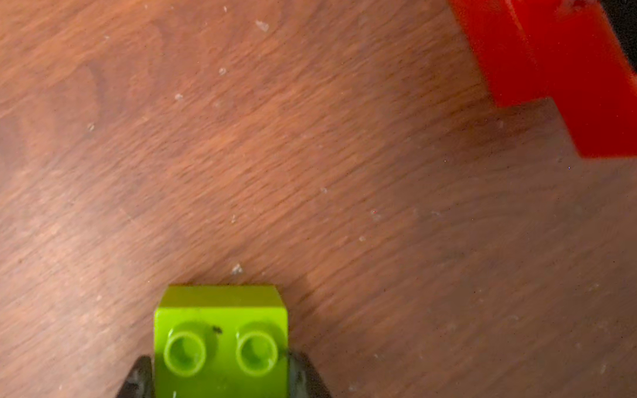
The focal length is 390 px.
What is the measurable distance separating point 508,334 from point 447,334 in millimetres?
18

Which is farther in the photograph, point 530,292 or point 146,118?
point 530,292

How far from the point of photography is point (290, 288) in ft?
0.378

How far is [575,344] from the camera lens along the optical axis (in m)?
0.138

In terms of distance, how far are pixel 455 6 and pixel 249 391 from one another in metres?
0.111

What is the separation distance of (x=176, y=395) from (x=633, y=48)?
0.115 m

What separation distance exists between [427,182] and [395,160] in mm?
11

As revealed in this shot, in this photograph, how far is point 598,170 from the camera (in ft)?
0.448

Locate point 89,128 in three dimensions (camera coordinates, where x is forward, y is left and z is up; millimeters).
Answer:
(98, 64, 18)

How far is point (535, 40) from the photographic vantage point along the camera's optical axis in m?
0.105

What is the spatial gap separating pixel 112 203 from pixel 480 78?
0.111 meters

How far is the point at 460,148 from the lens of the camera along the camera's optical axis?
0.412 feet

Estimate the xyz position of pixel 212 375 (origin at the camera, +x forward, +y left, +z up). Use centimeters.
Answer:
(9.3, 2.5, -3.8)

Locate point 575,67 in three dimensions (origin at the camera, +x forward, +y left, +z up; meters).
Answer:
(0.101, -0.055, 0.028)

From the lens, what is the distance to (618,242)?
13.9cm

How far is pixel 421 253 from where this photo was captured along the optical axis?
124 millimetres

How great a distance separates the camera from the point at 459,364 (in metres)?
0.129

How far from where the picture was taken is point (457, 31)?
4.84 inches

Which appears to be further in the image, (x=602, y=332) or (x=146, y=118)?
(x=602, y=332)

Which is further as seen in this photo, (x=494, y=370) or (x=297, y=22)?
(x=494, y=370)

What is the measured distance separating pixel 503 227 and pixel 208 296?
0.283 ft
